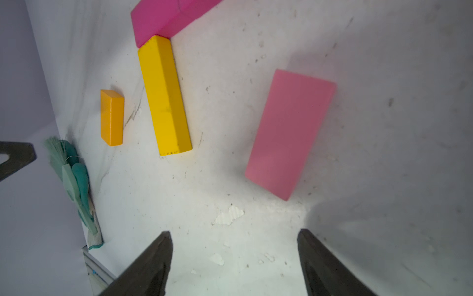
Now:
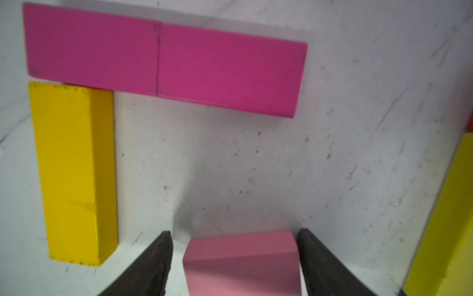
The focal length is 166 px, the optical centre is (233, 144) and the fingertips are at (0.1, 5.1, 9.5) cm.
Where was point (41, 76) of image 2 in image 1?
[140, 44]
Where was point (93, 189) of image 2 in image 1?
[167, 97]
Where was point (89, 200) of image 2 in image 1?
[166, 105]
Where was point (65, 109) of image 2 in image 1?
[150, 54]
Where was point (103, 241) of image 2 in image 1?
[179, 136]
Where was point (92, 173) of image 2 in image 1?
[165, 86]
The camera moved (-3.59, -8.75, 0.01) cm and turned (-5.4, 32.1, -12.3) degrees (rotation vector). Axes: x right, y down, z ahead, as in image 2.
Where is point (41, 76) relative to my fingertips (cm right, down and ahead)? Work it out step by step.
Same point in image 1: (140, 44)
Lens distortion: small
Without the rotation = (140, 44) rotated by (5.4, -32.1, 12.3) degrees = (-33, -119)
Parallax in y = -119 − 76 = -195 px
Pixels from centre = -119 − 144 = -263 px
Depth = (focal length × move down − pixels from centre × move ahead) / parallax = (166 × (-8.75) − (-263) × 0.01) / (-195) = (-1452.5 − (-2.63)) / (-195) = -1449.87 / (-195) = 7.4 cm
Right of the camera ≈ -8.6 cm
Down from the camera ≈ -2.8 cm
Offset = (right, down, depth) − fingertips = (-8.6, -2.8, 7.4) − (0.1, 5.1, 9.5) = (-8.7, -7.9, -2.1) cm
Would closing now pinch that exact spot? no
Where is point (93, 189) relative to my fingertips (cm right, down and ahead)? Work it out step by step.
Same point in image 1: (167, 97)
Lens distortion: small
Without the rotation = (167, 97) rotated by (5.4, -32.1, 12.3) degrees = (25, 13)
Parallax in y = 13 − 189 = -176 px
Pixels from centre = 13 − 144 = -131 px
Depth = (focal length × move down − pixels from centre × move ahead) / parallax = (166 × (-8.75) − (-131) × 0.01) / (-176) = (-1452.5 − (-1.31)) / (-176) = -1451.19 / (-176) = 8.2 cm
Right of the camera = (x − centre x) × depth / focal length = (93 − 233) × 8.2 / 166 = -6.9 cm
Down from the camera = (y − centre y) × depth / focal length = (189 − 144) × 8.2 / 166 = 2.2 cm
Offset = (right, down, depth) − fingertips = (-6.9, 2.2, 8.2) − (0.1, 5.1, 9.5) = (-7.0, -2.9, -1.3) cm
Would closing now pinch that exact spot? no
